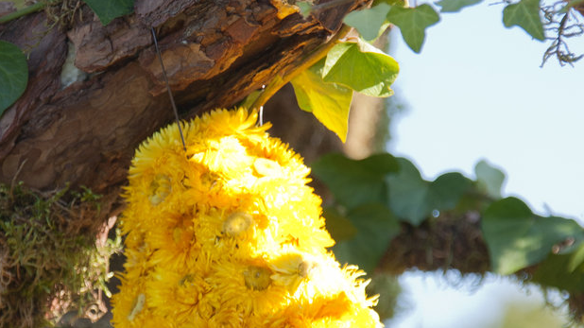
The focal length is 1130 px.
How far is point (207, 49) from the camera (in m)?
0.64
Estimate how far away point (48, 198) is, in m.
0.68
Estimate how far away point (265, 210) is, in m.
0.61
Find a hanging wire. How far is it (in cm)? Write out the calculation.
Location: (168, 85)
Opposite edges: (151, 26), (185, 146)
Size in pixels = √((185 - 151)² + (146 - 26)²) = 125 px
Real size ≈ 7.1 cm
Depth = focal length × real size / size in pixels = 1130 × 7.1 / 125 = 64.2 cm
